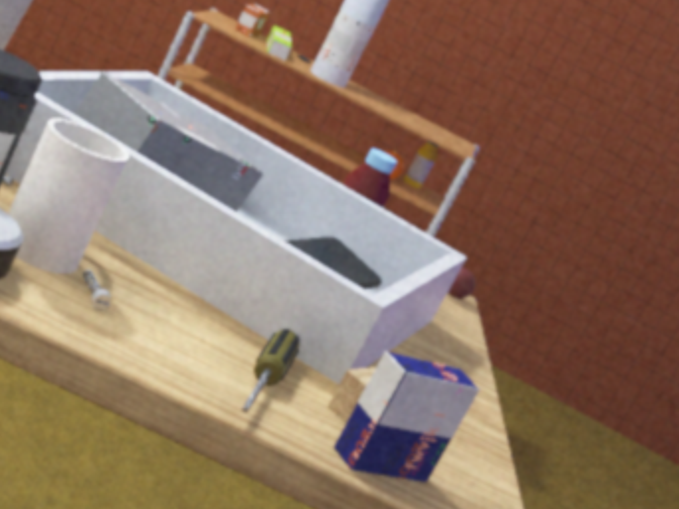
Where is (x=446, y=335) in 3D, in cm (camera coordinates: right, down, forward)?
(10.7, 8.1, 132.4)

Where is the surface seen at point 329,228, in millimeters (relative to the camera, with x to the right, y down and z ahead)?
(-10, -27, 1355)

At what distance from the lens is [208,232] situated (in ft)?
3.56

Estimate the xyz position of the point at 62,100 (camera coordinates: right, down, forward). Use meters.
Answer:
(-0.265, -0.148, 1.240)

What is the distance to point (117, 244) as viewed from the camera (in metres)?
1.11

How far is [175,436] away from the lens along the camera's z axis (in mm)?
904

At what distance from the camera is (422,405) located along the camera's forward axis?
36.58 inches

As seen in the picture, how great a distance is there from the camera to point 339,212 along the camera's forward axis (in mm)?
1349

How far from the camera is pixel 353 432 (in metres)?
0.93

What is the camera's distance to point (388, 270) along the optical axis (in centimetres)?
134.1

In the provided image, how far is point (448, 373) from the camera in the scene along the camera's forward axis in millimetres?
947

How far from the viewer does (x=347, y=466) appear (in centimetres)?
93.2

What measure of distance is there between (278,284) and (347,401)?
12.5cm
